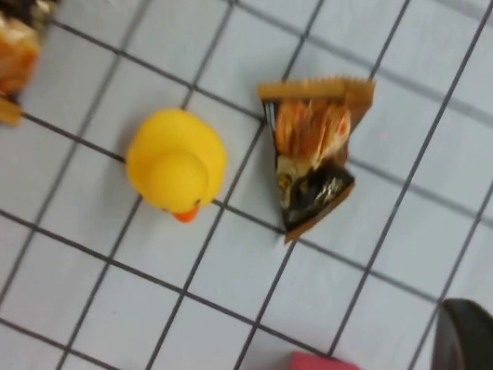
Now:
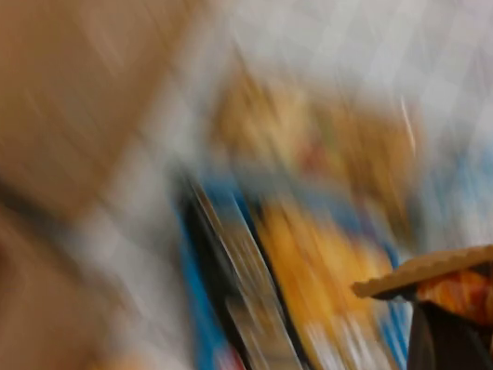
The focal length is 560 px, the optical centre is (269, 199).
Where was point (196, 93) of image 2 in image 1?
out of view
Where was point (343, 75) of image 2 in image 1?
out of view
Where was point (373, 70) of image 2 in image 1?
out of view
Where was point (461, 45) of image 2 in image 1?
out of view
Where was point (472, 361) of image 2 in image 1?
on the gripper
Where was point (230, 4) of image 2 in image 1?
out of view
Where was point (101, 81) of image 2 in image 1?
out of view
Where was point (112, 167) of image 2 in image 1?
out of view
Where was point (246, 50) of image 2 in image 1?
out of view
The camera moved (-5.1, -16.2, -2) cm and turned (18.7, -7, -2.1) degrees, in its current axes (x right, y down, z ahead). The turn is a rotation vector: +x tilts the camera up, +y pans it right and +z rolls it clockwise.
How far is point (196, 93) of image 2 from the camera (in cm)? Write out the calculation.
Same point in image 1: out of view, so can't triangulate
Estimated depth ≈ 39.1 cm
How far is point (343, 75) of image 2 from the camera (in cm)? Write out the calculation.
Same point in image 1: out of view, so can't triangulate
Estimated depth ≈ 41.9 cm
